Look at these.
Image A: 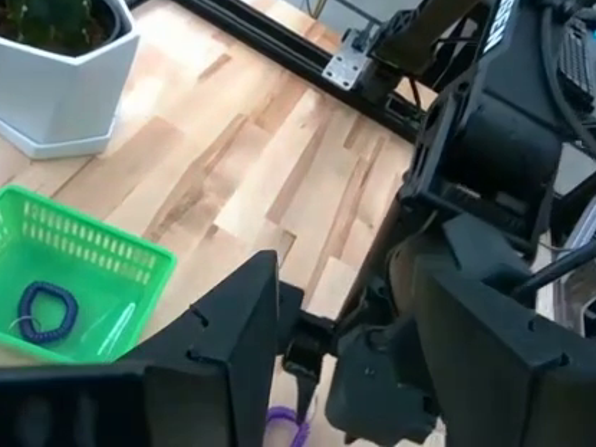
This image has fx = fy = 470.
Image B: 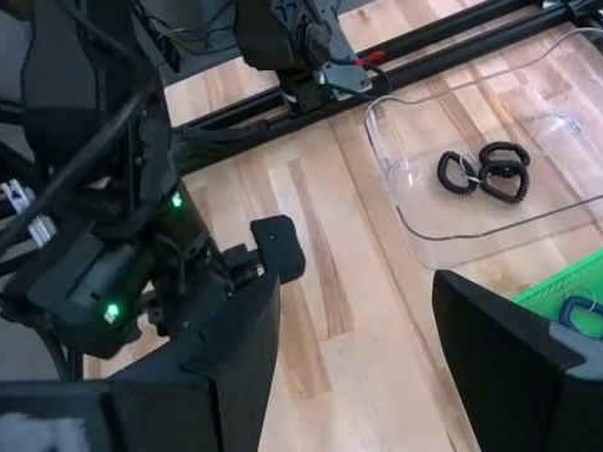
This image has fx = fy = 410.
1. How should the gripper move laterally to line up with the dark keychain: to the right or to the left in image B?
right
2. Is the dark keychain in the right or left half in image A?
left
